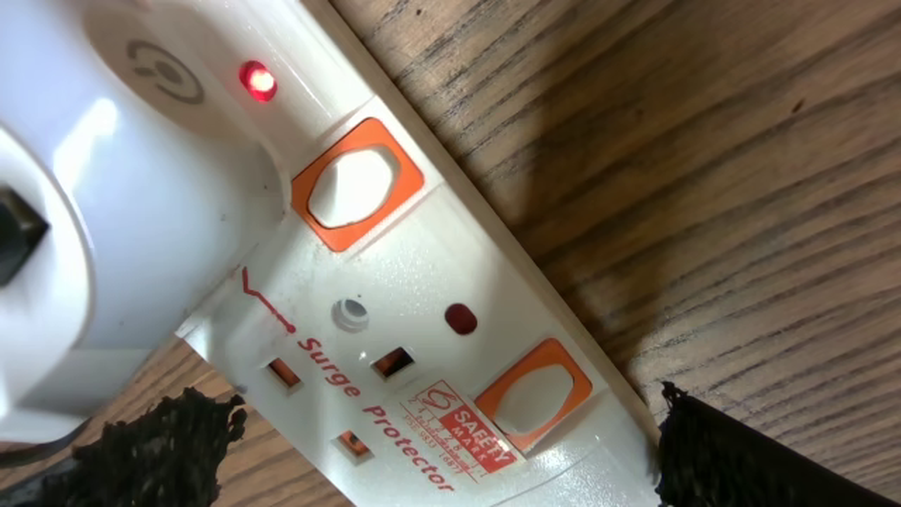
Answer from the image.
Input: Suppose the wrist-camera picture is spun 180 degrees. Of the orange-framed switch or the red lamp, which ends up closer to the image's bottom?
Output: the red lamp
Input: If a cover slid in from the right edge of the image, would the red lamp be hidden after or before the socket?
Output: after
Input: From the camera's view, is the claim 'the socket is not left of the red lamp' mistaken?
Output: no
